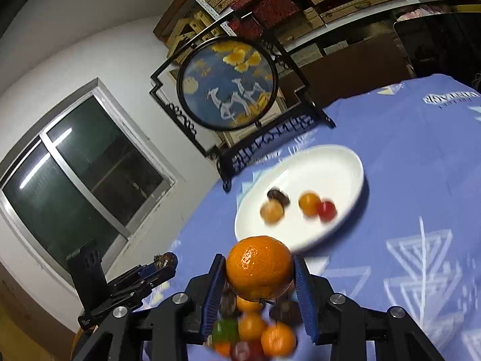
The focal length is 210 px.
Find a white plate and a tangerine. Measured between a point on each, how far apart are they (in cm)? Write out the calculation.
White plate: at (330, 171), depth ≈ 37.6 cm
Tangerine: at (259, 262), depth ≈ 10.7 cm
Difference across the image ≈ 16.6 cm
Depth difference = 37.6 − 10.7 = 26.9 cm
Distance = √(difference across the image² + depth difference²) = √(16.6² + 26.9²) = 31.6 cm
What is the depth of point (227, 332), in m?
0.23
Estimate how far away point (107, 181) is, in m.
1.18
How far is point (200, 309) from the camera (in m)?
0.07
